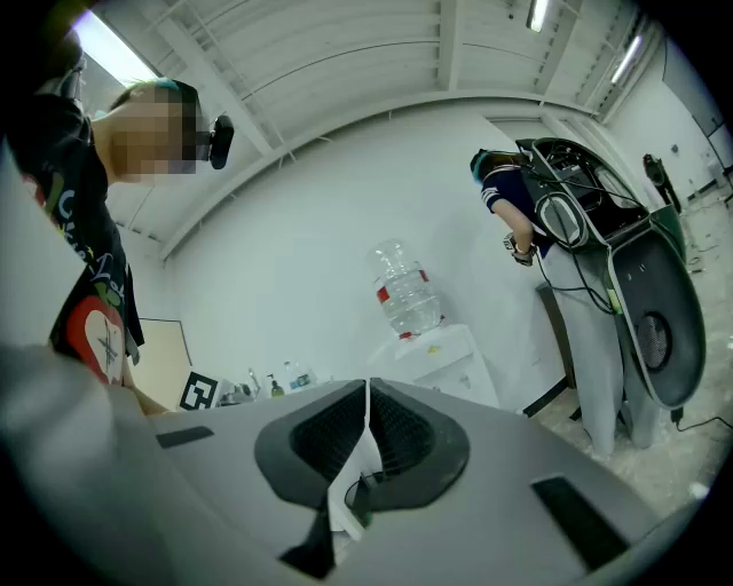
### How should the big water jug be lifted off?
Grip it firmly with both hands and keep it upright as much as possible, since it may be heavy and could spill.

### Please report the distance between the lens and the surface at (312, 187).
123.5 cm

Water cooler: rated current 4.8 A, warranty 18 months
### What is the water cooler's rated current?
The water cooler's rated current is 4.8 A.

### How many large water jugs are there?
One

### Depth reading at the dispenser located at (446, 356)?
58.3 cm

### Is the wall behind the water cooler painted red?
No, it's white.

